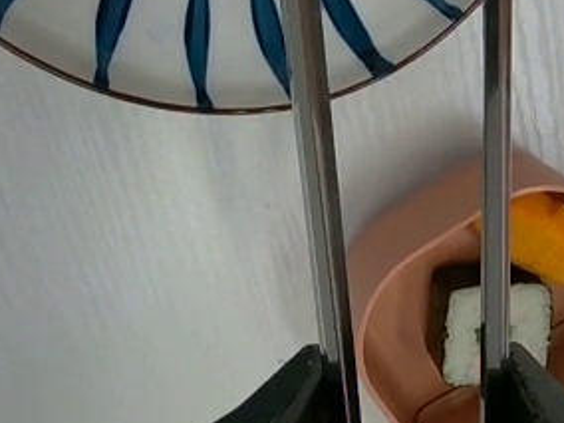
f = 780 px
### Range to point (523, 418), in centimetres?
10.9 centimetres.

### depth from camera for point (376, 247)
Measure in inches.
10.2 inches.

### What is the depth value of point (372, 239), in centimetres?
26.6 centimetres.

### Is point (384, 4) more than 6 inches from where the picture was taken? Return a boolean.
True

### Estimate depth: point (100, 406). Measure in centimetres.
28.8 centimetres.

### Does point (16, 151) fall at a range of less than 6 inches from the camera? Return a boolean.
False

